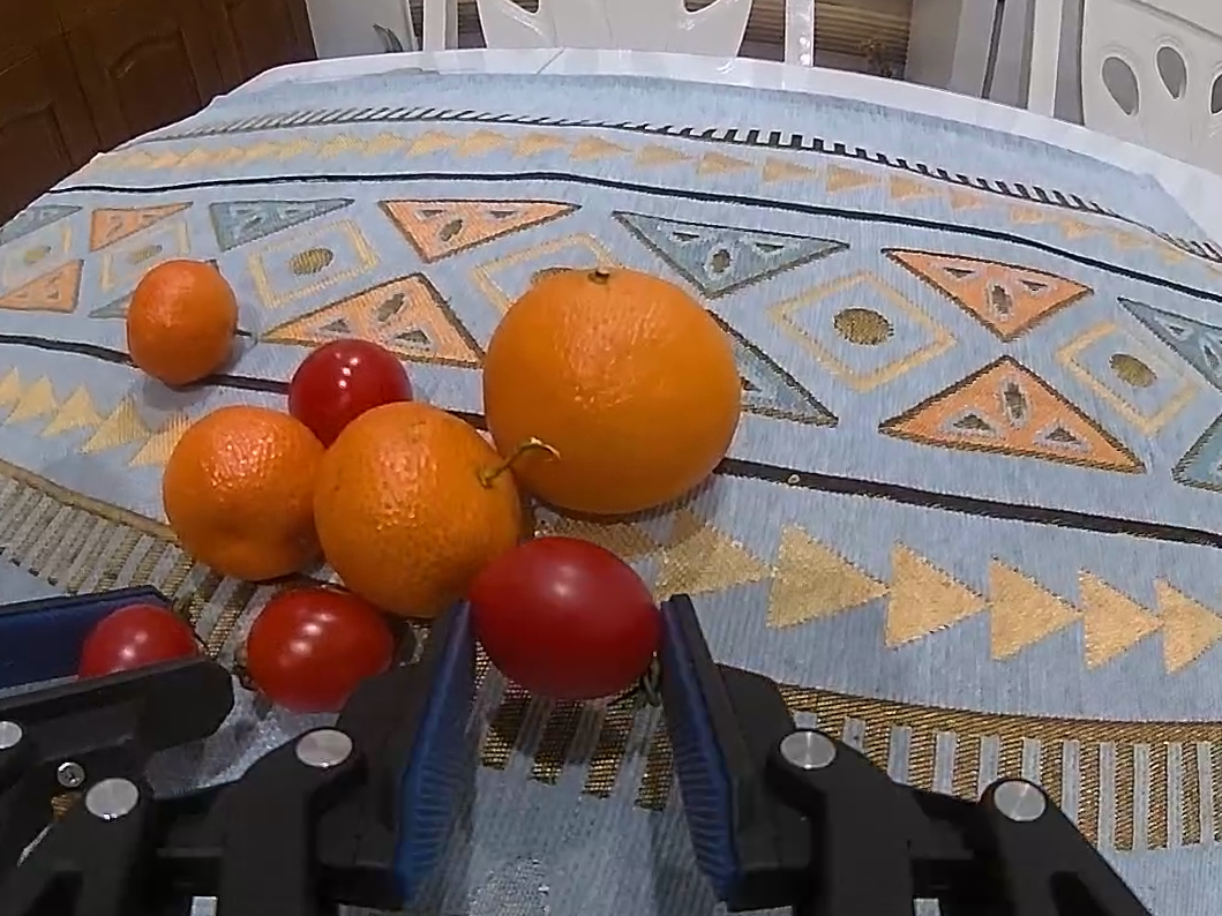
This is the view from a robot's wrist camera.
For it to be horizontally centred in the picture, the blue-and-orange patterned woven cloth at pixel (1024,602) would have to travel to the left.
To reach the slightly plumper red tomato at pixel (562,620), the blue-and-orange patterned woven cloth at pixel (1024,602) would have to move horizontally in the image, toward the left.
